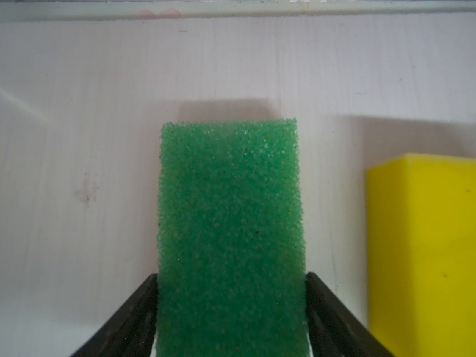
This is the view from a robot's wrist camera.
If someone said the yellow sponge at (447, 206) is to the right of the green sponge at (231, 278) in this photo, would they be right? yes
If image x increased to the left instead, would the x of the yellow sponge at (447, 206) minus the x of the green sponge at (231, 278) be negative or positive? negative
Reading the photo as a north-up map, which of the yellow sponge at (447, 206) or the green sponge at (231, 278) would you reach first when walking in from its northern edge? the yellow sponge
